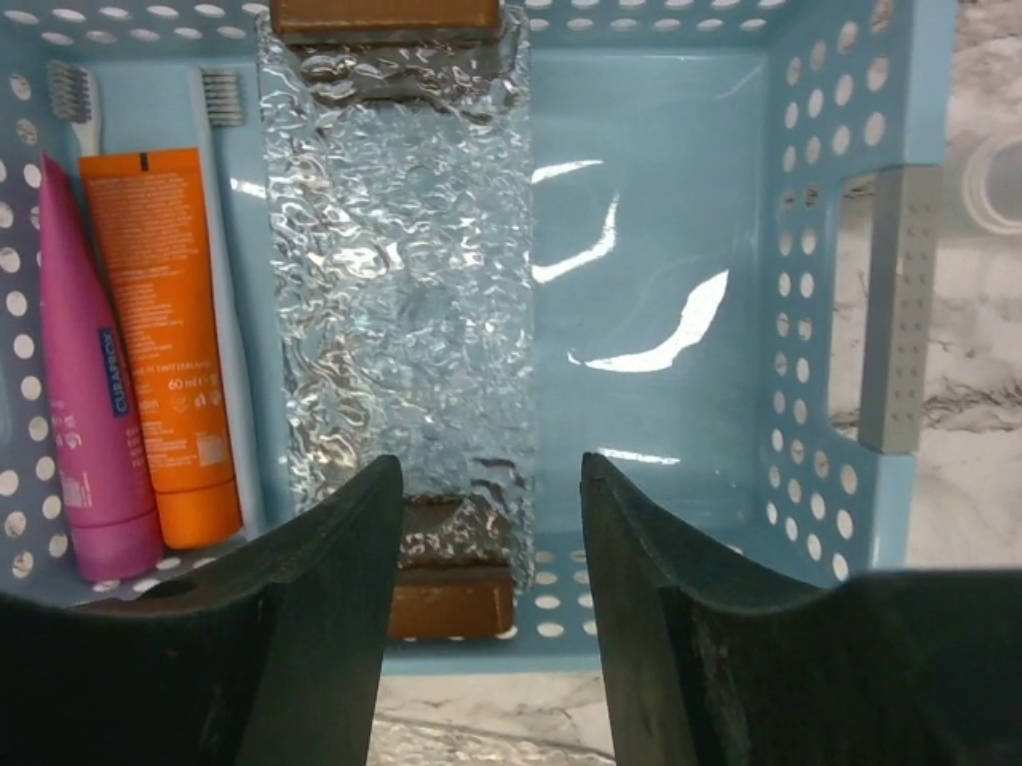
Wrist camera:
- max dimension of the pink tube: 15cm
- estimated depth of the pink tube: 22cm
- the brown block seen at [467, 602] depth: 19cm
